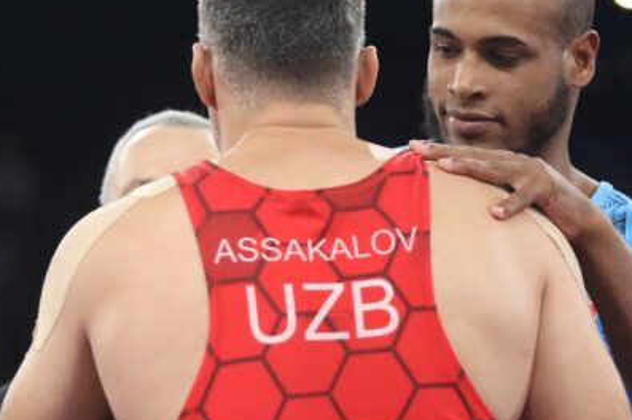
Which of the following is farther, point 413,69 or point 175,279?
point 413,69

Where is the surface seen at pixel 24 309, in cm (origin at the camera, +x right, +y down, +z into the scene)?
(-210, 72, 2472)

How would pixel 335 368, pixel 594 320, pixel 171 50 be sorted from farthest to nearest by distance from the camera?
1. pixel 171 50
2. pixel 594 320
3. pixel 335 368

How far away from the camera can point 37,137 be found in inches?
1072

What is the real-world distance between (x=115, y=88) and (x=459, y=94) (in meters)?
19.9

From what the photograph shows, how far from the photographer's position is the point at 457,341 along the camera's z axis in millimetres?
4768

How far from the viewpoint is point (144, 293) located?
481 cm

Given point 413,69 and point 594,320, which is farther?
point 413,69

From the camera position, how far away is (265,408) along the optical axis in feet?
15.3

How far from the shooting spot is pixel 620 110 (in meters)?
30.9

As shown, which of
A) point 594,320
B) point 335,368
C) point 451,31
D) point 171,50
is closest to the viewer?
point 335,368

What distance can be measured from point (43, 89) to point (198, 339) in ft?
73.1

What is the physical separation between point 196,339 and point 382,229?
0.32 m

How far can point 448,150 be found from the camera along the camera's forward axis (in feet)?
17.1

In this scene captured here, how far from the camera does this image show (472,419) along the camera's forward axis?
15.7 ft

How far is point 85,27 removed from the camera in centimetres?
2519

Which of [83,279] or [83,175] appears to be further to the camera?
[83,175]

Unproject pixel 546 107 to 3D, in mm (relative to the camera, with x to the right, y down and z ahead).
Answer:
(456, -203, 6756)

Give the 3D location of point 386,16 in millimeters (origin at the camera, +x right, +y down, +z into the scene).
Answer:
(511, -1410, 24983)

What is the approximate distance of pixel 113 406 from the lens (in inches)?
192

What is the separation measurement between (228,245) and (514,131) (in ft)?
6.40

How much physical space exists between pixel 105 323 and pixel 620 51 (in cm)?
2618

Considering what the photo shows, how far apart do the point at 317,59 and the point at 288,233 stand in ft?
1.31
